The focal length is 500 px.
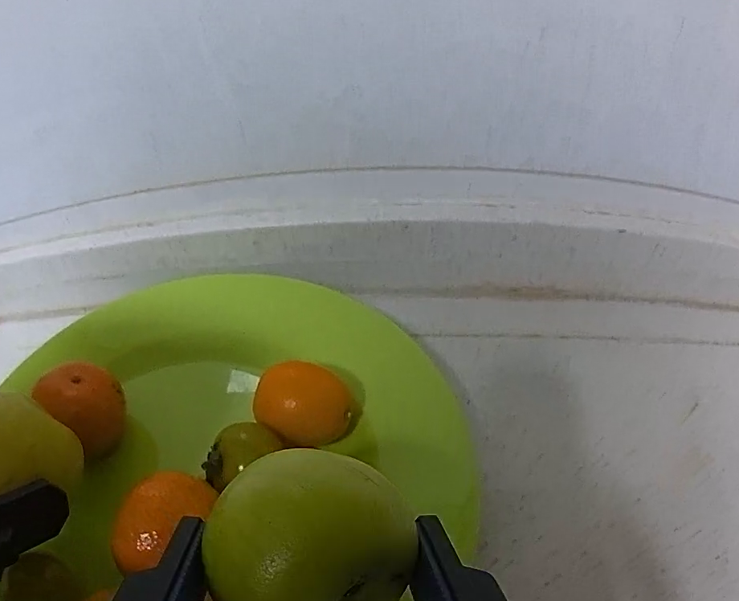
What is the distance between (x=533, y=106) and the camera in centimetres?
19.9

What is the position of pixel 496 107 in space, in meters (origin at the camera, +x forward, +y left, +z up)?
(0.201, -0.056, 0.085)

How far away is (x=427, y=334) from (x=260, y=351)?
76 millimetres

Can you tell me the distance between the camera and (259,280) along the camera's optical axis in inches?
9.06

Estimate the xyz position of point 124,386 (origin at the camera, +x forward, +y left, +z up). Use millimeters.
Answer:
(202, 110, -36)

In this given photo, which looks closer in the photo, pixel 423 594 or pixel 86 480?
pixel 423 594

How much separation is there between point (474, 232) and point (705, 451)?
14.5 cm

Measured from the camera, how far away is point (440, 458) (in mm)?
158

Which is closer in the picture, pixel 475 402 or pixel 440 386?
pixel 440 386

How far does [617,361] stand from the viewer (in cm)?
21.4

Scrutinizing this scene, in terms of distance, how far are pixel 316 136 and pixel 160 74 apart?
7.5cm

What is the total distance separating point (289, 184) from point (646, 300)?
196 mm

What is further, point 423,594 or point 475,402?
point 475,402

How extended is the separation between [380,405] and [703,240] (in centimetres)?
19.2

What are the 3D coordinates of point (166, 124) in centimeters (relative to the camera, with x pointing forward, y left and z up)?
(20.4, 8.9, 8.4)

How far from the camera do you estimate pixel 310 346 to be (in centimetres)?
20.5

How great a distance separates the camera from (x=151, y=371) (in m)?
0.21

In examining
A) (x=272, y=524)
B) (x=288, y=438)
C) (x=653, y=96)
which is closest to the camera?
(x=272, y=524)

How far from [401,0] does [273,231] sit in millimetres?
120

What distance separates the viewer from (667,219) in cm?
22.1

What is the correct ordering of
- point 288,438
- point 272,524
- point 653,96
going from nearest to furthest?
point 272,524 < point 288,438 < point 653,96

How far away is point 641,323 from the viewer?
0.23m

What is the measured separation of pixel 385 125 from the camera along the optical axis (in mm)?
209
